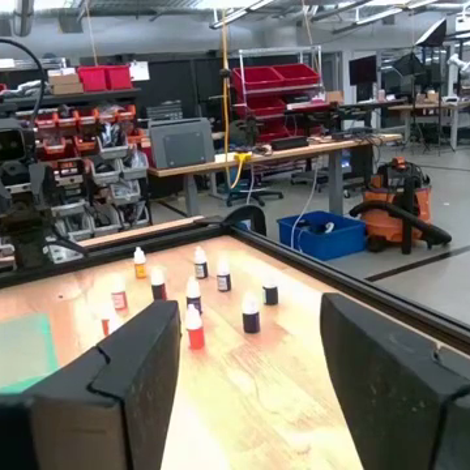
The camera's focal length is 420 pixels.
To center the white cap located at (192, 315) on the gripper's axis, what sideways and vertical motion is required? 3.1 centimetres to the left, 18.3 centimetres down
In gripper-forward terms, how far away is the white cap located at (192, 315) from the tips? 30.1 centimetres
